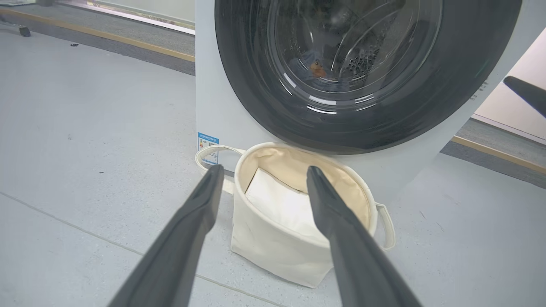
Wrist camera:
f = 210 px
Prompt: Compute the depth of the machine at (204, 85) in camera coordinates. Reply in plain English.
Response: It's roughly 0.510 m from the lens.

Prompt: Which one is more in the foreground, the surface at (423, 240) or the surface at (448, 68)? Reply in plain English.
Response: The surface at (448, 68) is closer to the camera.

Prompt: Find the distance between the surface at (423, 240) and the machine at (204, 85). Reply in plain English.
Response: Just about 0.799 m.

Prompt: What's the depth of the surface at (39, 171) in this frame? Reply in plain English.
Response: 0.598 m or so.

